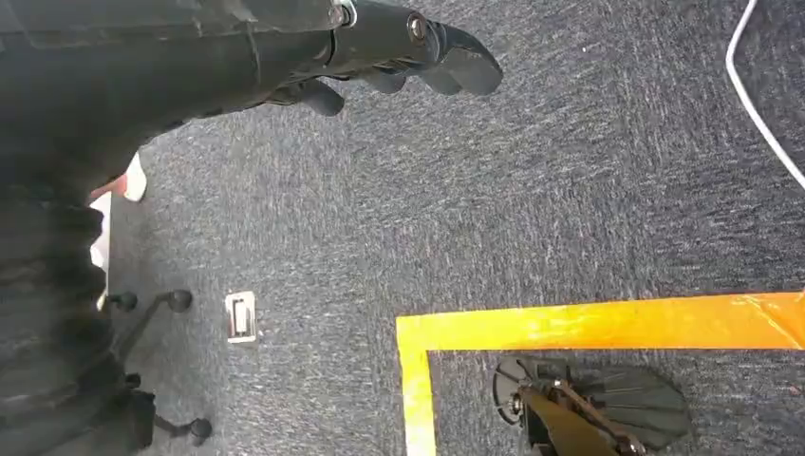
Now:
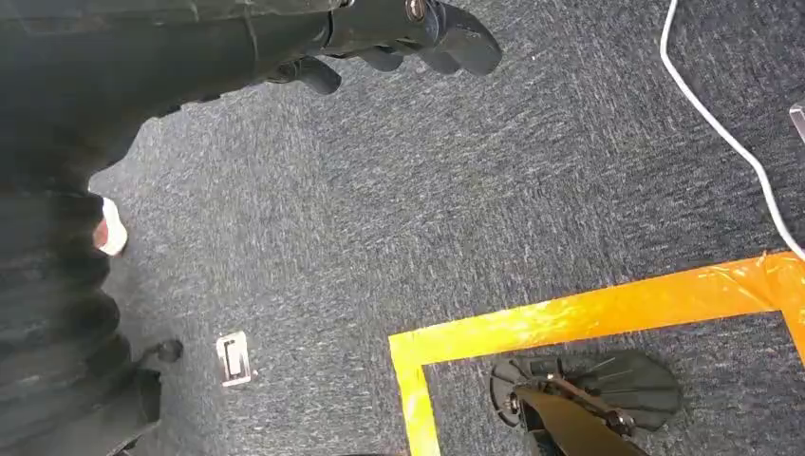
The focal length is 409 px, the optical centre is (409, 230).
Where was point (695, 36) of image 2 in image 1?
[769, 45]
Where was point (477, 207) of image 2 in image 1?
[502, 200]
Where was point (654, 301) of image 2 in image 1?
[676, 322]
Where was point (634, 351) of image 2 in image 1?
[647, 369]
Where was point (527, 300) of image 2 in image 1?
[542, 302]
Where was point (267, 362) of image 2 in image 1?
[273, 325]
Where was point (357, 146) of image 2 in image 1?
[385, 121]
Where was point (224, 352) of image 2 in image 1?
[232, 310]
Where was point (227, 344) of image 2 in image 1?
[235, 302]
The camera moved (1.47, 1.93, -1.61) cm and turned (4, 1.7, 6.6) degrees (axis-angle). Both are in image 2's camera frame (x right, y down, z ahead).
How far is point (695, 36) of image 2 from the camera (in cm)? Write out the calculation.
In image 1: (769, 45)
Lens distortion: small
Without the rotation = (769, 45) rotated by (-4, -1.7, -6.6) degrees = (717, 45)
Parallax in x = 717 - 695 = 22 px
Pixels from centre = 717 - 409 = 308 px
Depth = (focal length * move right - pixels from centre * move ahead) / parallax = (409 * 1.47 - 308 * (-1.61)) / 22 = (601.23 - (-495.88)) / 22 = 1097.11 / 22 = 49.9 cm
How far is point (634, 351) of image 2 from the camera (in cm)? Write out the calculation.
In image 1: (647, 369)
Lens distortion: small
Without the rotation = (647, 369) rotated by (-4, -1.7, -6.6) degrees = (653, 371)
Parallax in y = 371 - 351 = 20 px
Pixels from centre = 371 - 230 = 141 px
Depth = (focal length * move down - pixels from centre * move ahead) / parallax = (409 * 1.93 - 141 * (-1.61)) / 20 = (789.37 - (-227.01)) / 20 = 1016.38 / 20 = 50.8 cm
